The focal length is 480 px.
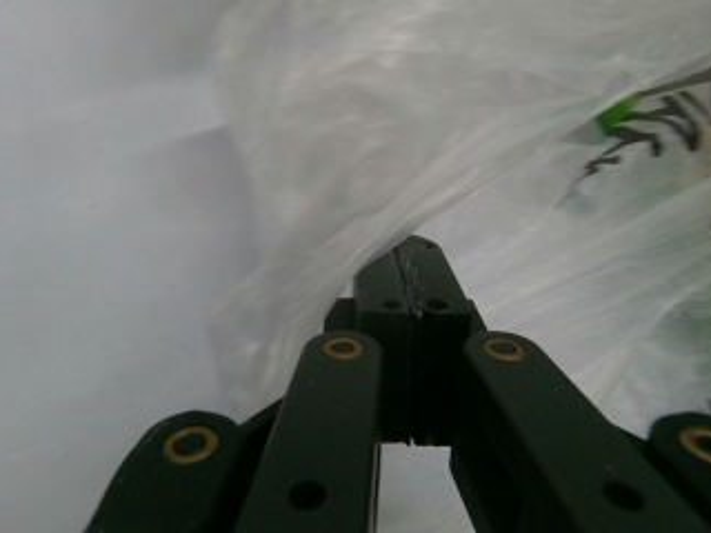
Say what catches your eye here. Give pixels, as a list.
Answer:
- plastic film (496,132)

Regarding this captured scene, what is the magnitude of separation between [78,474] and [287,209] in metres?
0.079

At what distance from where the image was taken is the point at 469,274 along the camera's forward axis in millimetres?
152

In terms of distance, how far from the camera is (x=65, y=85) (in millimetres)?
130

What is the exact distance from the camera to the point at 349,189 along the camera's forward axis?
0.451 feet

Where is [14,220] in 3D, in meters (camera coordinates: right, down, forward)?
(-0.084, -0.011, 0.116)

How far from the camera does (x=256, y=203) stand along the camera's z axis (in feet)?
0.425

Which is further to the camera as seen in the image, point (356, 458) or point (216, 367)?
point (216, 367)

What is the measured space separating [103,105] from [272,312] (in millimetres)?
77

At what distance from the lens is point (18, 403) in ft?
0.347

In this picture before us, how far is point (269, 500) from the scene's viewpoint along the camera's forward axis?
49 mm

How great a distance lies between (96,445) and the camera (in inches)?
4.30

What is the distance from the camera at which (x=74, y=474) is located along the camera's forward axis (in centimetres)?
10.6

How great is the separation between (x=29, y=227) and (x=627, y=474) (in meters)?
0.131

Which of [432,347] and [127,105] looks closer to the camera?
[432,347]

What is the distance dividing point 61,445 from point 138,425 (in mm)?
16

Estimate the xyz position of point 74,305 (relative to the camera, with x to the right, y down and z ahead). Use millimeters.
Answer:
(-69, 9, 116)

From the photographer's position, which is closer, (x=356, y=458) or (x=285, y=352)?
(x=356, y=458)
